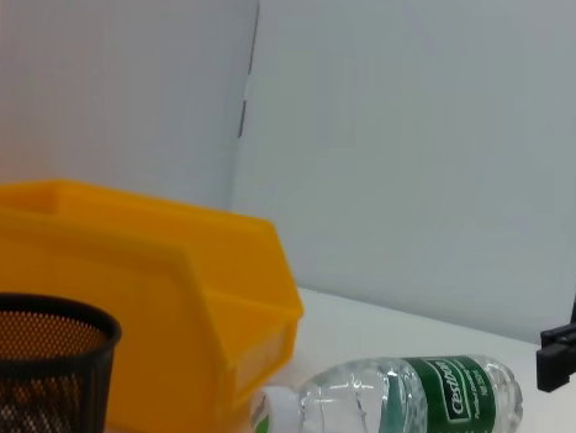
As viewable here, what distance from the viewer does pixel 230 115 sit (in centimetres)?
85.6

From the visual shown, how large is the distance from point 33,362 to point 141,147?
17.45 inches

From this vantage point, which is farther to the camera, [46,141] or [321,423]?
[46,141]

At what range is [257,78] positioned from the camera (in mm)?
874

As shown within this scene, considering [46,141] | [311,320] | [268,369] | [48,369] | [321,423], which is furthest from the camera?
[311,320]

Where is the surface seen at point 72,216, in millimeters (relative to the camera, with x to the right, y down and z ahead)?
(-167, 0, 589)

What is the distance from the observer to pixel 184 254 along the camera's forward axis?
41.7cm

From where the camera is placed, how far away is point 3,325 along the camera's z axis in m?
0.35

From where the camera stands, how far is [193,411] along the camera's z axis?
0.43 metres

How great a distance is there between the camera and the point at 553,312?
2.624 feet

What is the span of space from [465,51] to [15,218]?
20.46 inches

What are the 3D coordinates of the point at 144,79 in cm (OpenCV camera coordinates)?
(-12.9, -12.4, 68.3)

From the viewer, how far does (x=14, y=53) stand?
528 millimetres

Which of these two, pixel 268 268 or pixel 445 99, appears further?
pixel 445 99

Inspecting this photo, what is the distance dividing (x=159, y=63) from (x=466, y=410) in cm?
42.0

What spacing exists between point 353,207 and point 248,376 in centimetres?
41.7

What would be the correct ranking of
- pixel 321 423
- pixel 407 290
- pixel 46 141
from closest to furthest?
pixel 321 423, pixel 46 141, pixel 407 290

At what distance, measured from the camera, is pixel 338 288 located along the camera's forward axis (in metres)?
0.87

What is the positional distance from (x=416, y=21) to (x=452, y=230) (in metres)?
0.23

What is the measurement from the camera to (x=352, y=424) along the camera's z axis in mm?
441

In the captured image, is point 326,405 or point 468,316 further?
point 468,316

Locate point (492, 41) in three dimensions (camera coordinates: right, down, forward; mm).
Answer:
(215, -185, 784)

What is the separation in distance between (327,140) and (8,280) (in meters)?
0.46
